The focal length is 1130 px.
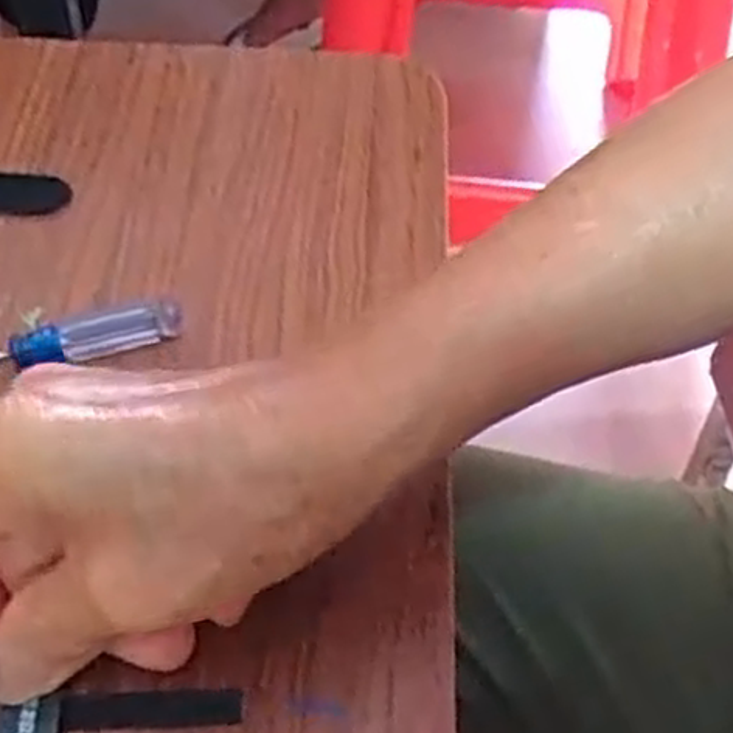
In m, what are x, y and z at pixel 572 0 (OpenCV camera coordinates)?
(0.234, -0.413, 1.291)

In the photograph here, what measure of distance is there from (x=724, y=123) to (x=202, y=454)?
0.564ft

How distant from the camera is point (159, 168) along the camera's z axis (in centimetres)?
41.4

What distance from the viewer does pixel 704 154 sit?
0.998 ft

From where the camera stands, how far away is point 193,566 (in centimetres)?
24.7

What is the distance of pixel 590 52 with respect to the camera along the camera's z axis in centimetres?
132.0

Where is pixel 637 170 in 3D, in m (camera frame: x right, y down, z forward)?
(0.073, -0.052, 0.302)

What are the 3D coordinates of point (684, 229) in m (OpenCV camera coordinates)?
(0.084, -0.036, 0.296)

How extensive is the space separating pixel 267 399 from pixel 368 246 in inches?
5.83

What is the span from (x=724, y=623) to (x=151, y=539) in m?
0.264

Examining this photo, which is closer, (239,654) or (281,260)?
(239,654)

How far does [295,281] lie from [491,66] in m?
1.007

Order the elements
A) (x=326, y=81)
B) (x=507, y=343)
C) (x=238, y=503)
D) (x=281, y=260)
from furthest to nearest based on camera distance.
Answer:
(x=326, y=81) → (x=281, y=260) → (x=507, y=343) → (x=238, y=503)

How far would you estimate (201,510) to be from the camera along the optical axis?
24.6 cm

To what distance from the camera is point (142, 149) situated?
1.388 feet

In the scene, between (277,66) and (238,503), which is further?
(277,66)

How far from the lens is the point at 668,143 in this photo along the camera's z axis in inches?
12.18

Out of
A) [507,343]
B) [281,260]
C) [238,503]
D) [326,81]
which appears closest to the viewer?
[238,503]

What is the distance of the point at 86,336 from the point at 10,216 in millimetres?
75

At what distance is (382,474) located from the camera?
0.852 feet

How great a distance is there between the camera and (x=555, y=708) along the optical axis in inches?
17.07

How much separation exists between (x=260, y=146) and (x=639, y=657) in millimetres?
241

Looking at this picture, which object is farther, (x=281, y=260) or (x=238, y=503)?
(x=281, y=260)
